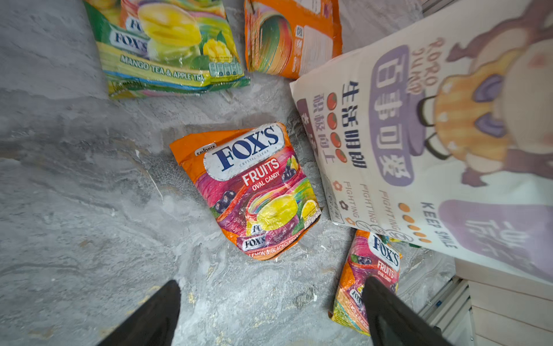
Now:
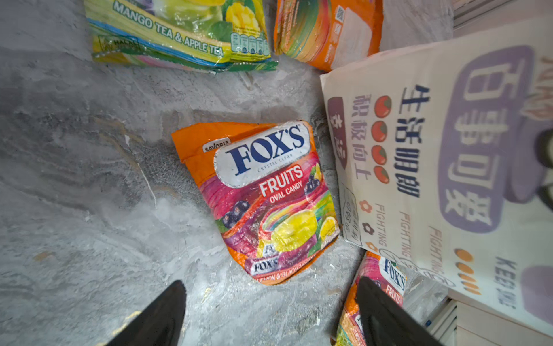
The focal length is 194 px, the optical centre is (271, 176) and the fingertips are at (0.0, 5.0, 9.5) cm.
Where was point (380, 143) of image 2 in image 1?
[334, 130]
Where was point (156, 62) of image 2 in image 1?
[153, 93]
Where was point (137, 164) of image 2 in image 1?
[146, 171]
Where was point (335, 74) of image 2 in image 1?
[299, 81]
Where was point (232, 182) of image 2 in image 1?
[220, 176]
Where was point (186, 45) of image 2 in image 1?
[175, 77]
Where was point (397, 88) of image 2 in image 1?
[338, 85]
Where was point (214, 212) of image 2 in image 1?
[208, 202]
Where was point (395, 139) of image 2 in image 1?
[343, 125]
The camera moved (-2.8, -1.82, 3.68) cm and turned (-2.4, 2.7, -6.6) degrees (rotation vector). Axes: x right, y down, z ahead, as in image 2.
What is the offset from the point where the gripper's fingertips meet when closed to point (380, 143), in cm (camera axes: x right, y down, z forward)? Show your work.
In image 1: (334, 130)
Lens distortion: small
With the camera's turn undone = (334, 130) rotated by (2.4, -2.7, 6.6) degrees = (330, 129)
Disparity in x = 330 − 380 = -50 px
Pixels from centre = 330 − 271 = 59 px
Depth = (focal length × move right − pixels from centre × move ahead) / disparity = (194 × (-2.8) − 59 × 3.68) / (-50) = (-543.2 − 217.12) / (-50) = -760.32 / (-50) = 15.2 cm
Right of the camera ≈ 8.5 cm
Down from the camera ≈ -2.4 cm
Offset = (right, down, depth) − fingertips = (8.5, -2.4, 15.2) − (0.0, 5.0, 9.5) = (8.5, -7.4, 5.7) cm
Between the fingers? no
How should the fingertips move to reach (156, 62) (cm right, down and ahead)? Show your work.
In image 1: (153, 93)
Lens distortion: small
With the camera's turn undone = (153, 93) rotated by (2.4, -2.7, 6.6) degrees = (149, 66)
Disparity in x = 149 − 156 = -7 px, too small to triangulate
Depth ≈ 13.6 cm
Right of the camera ≈ -8.1 cm
Down from the camera ≈ -7.5 cm
Offset = (right, down, depth) − fingertips = (-8.1, -7.5, 13.6) − (0.0, 5.0, 9.5) = (-8.1, -12.5, 4.1) cm
Between the fingers? no
